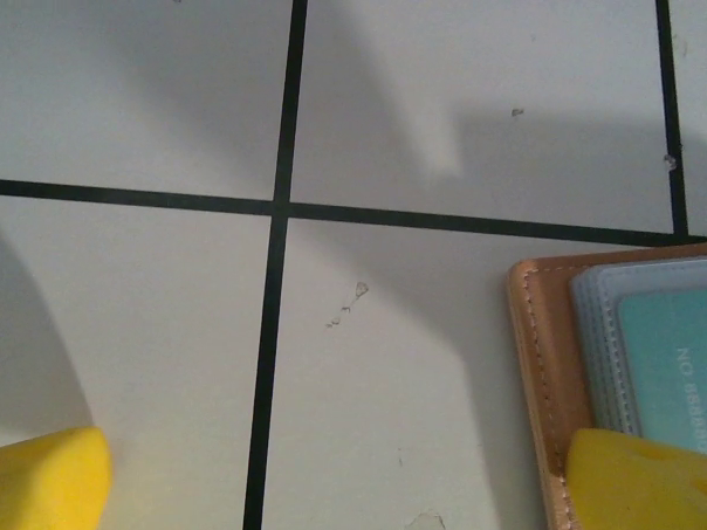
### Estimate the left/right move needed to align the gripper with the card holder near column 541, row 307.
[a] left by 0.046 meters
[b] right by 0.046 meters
b

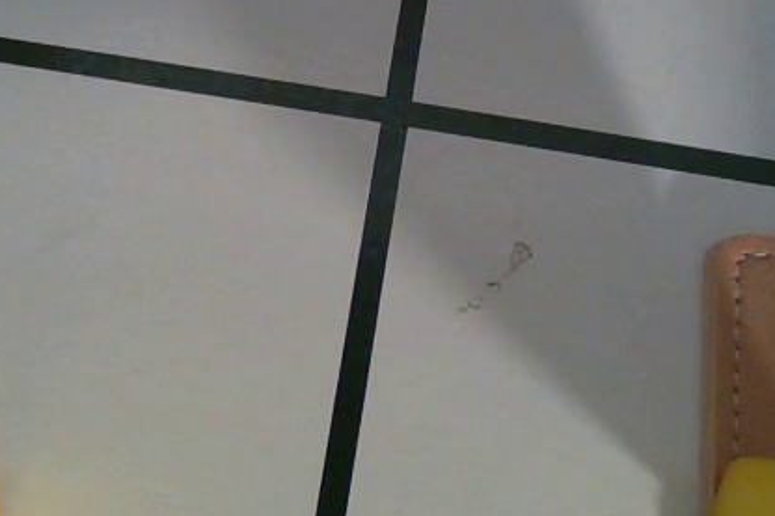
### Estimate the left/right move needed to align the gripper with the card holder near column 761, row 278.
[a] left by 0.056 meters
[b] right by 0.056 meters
b

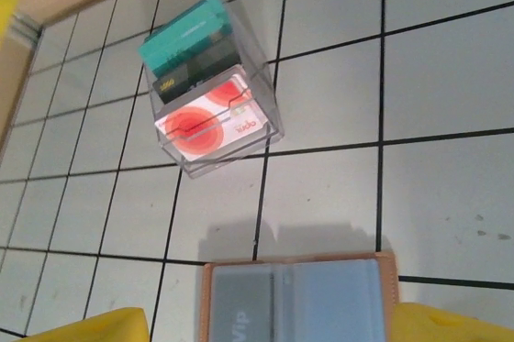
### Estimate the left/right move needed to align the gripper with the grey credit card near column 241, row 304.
Left by 0.016 meters

